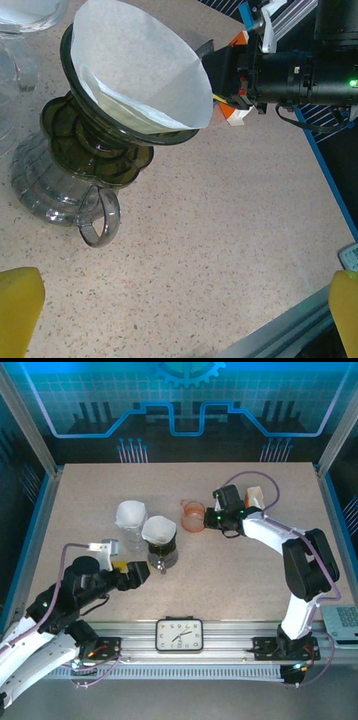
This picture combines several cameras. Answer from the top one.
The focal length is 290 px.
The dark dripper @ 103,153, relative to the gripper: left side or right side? Left.
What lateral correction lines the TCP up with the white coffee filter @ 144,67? 3.3 centimetres to the left.
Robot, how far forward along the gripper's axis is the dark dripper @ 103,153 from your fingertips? About 15.4 centimetres.
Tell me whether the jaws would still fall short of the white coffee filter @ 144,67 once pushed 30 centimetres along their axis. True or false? False.
